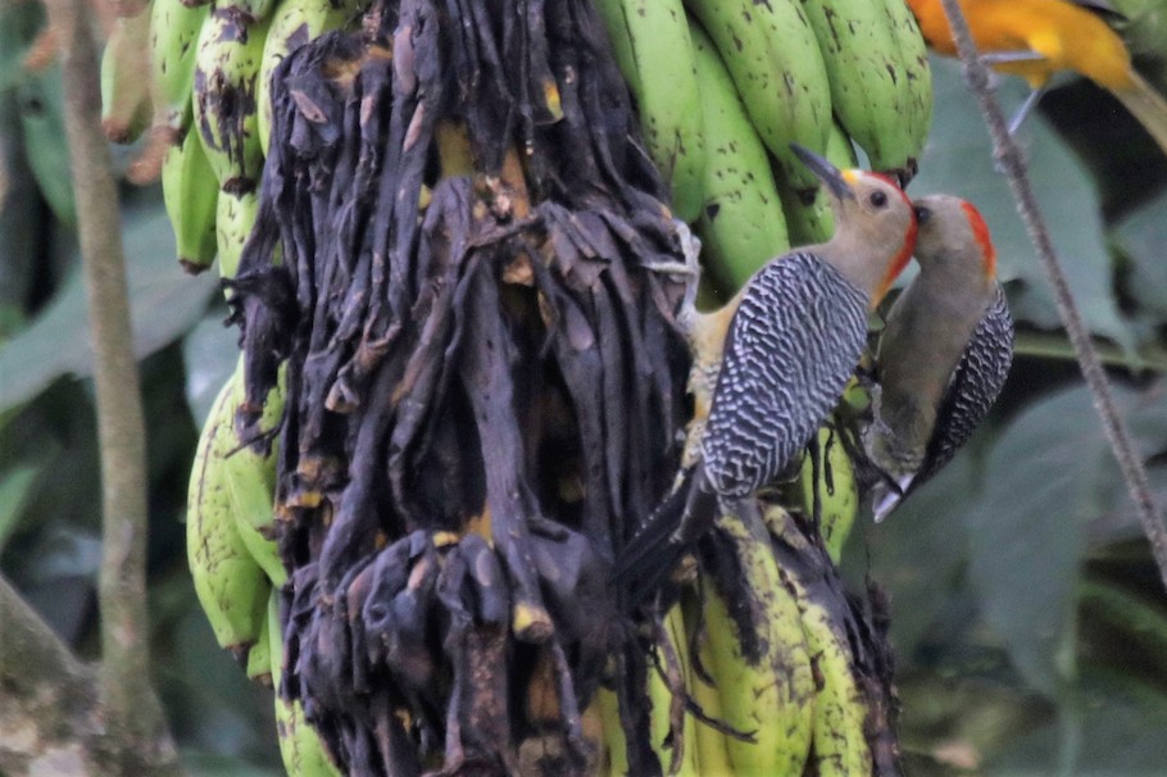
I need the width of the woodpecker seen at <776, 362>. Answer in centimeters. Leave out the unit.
7.3
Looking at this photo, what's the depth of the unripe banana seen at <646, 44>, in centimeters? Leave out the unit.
111.6
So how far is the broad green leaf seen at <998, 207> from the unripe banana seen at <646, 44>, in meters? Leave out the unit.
0.441
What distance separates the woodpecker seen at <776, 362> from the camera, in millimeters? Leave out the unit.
1347
